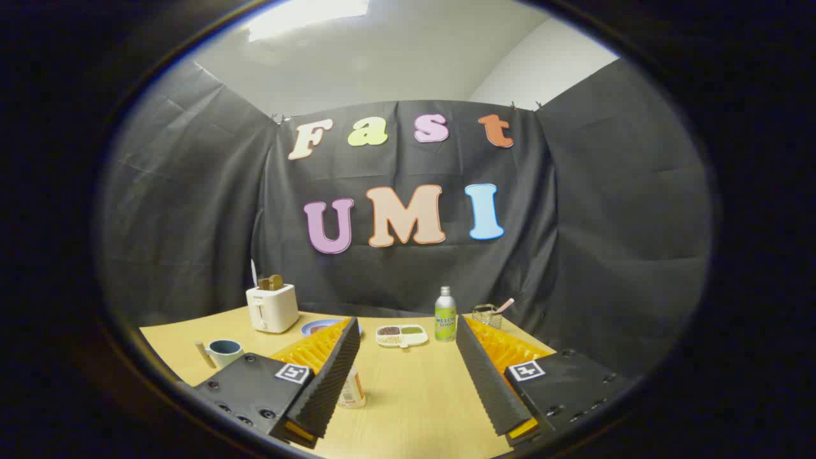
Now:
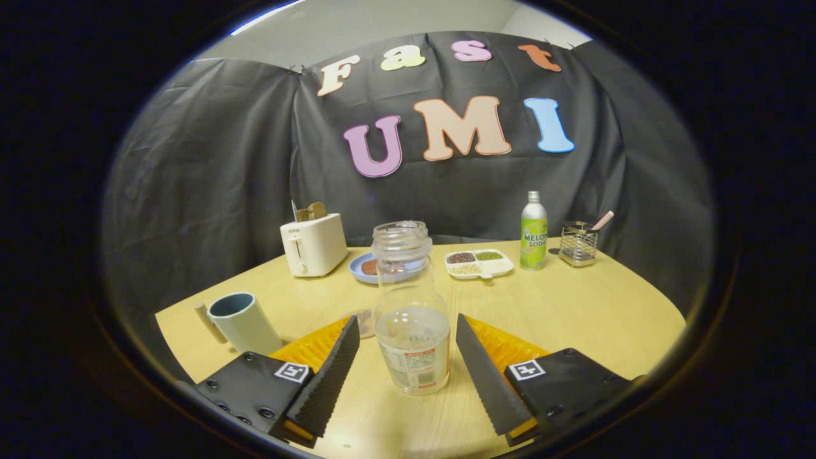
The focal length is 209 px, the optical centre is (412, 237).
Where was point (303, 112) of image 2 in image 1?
[272, 173]
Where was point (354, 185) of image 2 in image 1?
[308, 257]
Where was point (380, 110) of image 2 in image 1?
[338, 189]
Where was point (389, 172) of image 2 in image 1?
[339, 251]
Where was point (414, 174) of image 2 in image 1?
[360, 255]
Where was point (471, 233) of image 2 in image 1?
[406, 307]
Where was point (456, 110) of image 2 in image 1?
[402, 200]
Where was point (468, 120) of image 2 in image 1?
[410, 211]
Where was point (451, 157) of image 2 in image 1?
[392, 245]
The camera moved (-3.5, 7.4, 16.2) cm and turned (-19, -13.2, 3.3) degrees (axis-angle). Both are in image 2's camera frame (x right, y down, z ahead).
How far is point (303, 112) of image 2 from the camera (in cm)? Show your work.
Match in image 1: (272, 173)
Lens distortion: too large to triangulate
Estimated depth ≈ 97.1 cm
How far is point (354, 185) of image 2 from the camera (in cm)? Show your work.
Match in image 1: (308, 257)
Lens distortion: too large to triangulate
Estimated depth ≈ 95.7 cm
